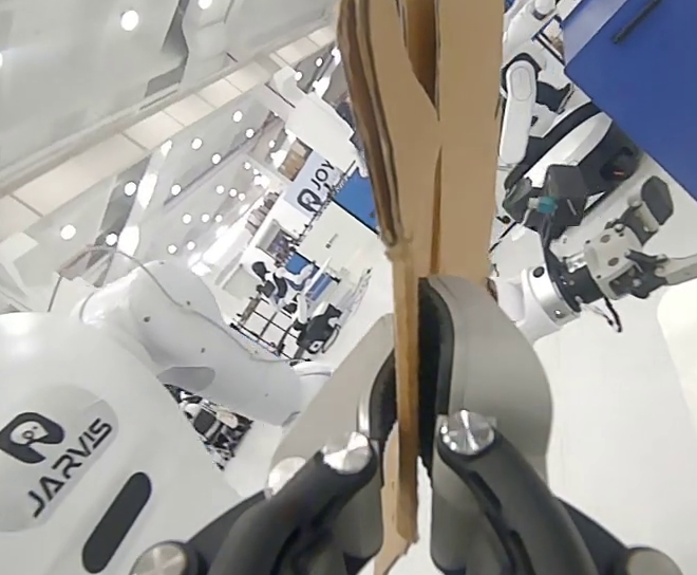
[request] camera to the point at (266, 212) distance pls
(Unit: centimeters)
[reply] 608.0
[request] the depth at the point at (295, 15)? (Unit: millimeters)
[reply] 6830
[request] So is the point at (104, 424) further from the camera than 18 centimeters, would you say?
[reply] Yes.
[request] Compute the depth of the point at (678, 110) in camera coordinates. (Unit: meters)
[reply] 1.331
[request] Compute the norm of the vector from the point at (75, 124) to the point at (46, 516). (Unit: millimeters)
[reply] 6060
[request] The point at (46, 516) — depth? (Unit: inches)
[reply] 11.5
